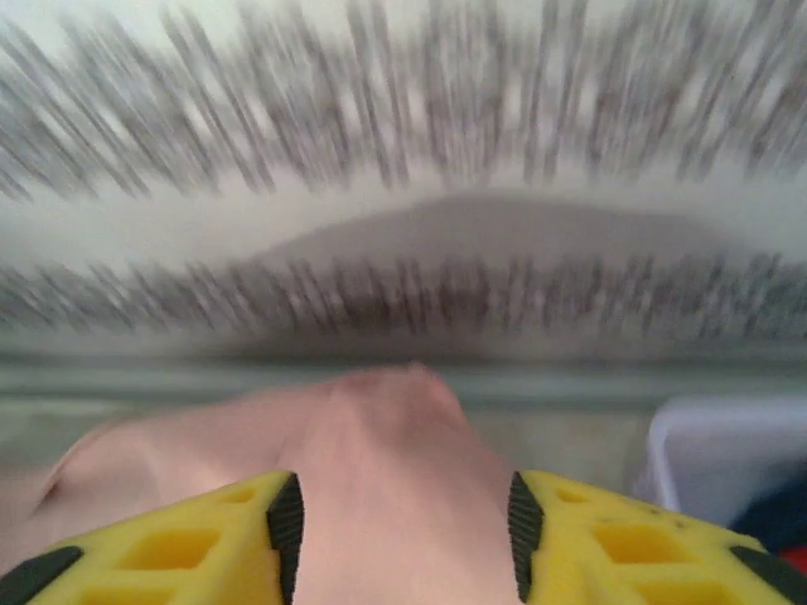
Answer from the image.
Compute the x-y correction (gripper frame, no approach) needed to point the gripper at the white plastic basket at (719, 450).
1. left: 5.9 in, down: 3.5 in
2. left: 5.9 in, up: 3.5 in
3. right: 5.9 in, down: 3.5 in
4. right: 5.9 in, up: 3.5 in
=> 3
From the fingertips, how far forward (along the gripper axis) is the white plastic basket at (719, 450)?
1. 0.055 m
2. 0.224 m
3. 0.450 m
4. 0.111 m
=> 4
